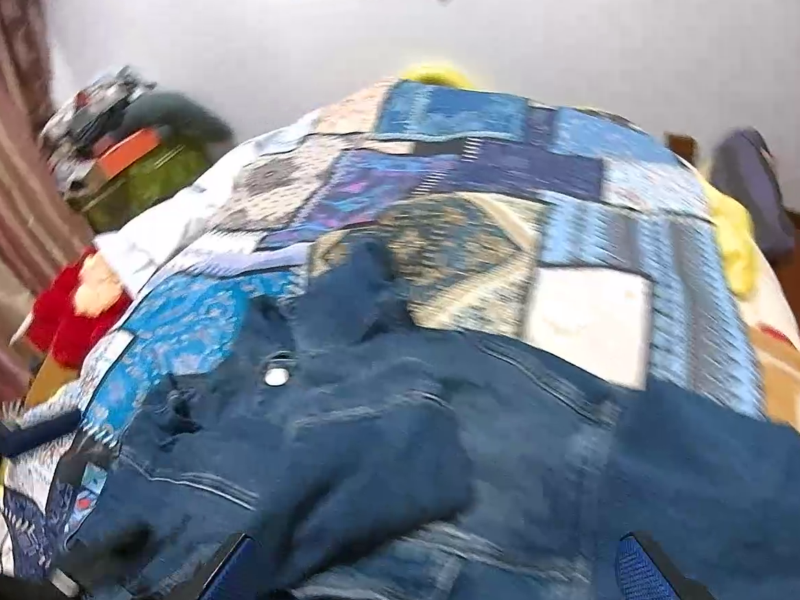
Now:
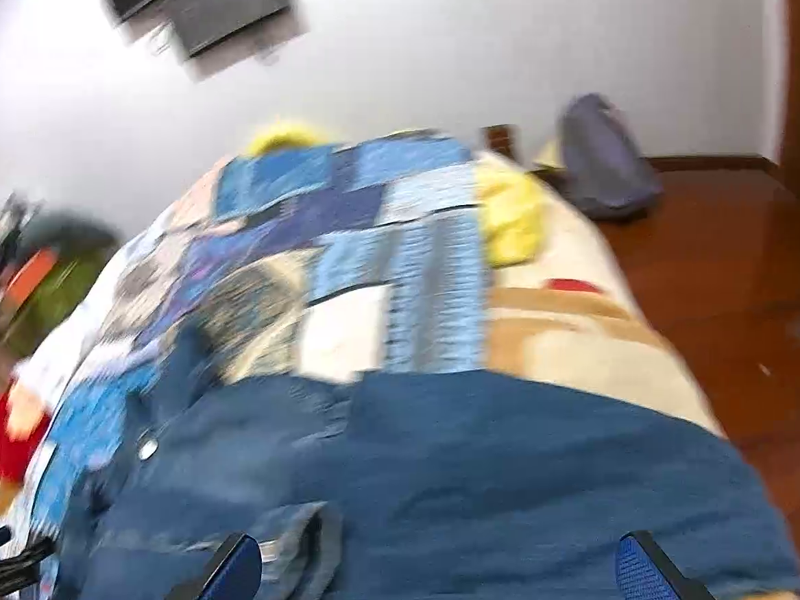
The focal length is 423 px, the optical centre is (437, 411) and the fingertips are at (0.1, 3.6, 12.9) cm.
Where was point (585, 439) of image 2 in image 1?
out of view
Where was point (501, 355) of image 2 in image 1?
[774, 405]
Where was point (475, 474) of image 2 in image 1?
[779, 535]
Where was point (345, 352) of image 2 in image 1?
[591, 338]
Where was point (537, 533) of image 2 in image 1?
out of view
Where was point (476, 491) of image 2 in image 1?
[778, 553]
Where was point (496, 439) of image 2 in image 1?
[792, 502]
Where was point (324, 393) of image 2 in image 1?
[579, 383]
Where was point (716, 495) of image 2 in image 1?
out of view
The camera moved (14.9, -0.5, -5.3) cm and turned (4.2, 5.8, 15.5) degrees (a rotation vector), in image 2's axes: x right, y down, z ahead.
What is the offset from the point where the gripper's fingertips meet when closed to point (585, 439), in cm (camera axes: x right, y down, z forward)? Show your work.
In image 1: out of view, so can't triangulate
Estimated depth ≈ 23.3 cm
Right of the camera ≈ 8.6 cm
Down from the camera ≈ 1.6 cm
From the fingertips = (right, down, depth) - fingertips = (8.6, 1.6, 23.3) - (0.1, 3.6, 12.9) = (8.5, -2.0, 10.4) cm
Between the fingers? no
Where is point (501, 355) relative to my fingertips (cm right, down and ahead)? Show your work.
In image 1: (774, 405)
Lens distortion: too large to triangulate
Estimated depth ≈ 28.9 cm
Right of the camera = (x - centre x) · depth / focal length = (501 - 437) · 28.9 / 423 = 4.4 cm
Down from the camera = (y - centre y) · depth / focal length = (355 - 411) · 28.9 / 423 = -3.8 cm
From the fingertips = (right, down, depth) - fingertips = (4.4, -3.8, 28.9) - (0.1, 3.6, 12.9) = (4.3, -7.4, 16.0) cm
Between the fingers? no
